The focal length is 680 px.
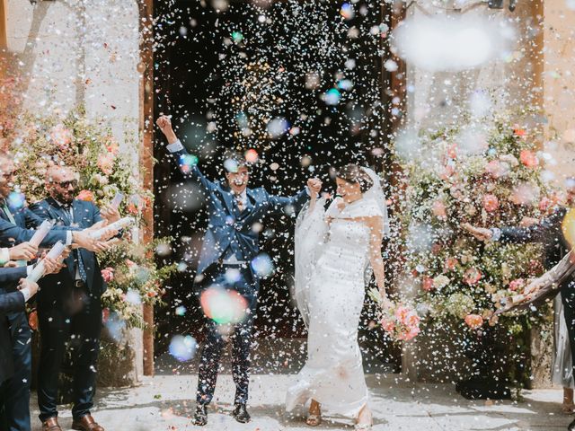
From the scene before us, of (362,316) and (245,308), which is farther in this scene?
(362,316)

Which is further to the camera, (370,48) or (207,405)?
(370,48)

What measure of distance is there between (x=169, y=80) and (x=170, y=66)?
15 cm

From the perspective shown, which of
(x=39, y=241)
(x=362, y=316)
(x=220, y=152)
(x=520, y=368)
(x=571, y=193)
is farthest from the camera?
(x=220, y=152)

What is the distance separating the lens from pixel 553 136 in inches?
234

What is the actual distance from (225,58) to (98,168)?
15.8 ft

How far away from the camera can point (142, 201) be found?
5832mm

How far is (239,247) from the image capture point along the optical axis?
5.12m

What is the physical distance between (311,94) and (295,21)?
206 centimetres

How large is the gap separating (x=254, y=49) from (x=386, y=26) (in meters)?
3.18

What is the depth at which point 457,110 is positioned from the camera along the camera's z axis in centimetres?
634

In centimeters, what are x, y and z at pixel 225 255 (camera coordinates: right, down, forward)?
(-46, 30, 510)

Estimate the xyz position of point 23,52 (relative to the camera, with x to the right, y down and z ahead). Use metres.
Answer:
(-2.42, -1.50, 6.27)

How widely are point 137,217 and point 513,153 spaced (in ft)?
10.5

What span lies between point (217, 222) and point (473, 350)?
8.24ft

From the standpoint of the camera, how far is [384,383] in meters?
6.29

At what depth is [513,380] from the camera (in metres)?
5.87

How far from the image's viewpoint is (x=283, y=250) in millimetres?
11023

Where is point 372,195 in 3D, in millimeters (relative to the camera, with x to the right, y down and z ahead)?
(635, -151, 5113)

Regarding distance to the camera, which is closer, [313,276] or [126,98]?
[313,276]

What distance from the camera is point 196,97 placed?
947cm

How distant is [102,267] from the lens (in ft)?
18.0

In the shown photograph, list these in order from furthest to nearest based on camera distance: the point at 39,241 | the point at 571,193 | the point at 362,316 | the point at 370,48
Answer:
the point at 362,316 → the point at 370,48 → the point at 571,193 → the point at 39,241
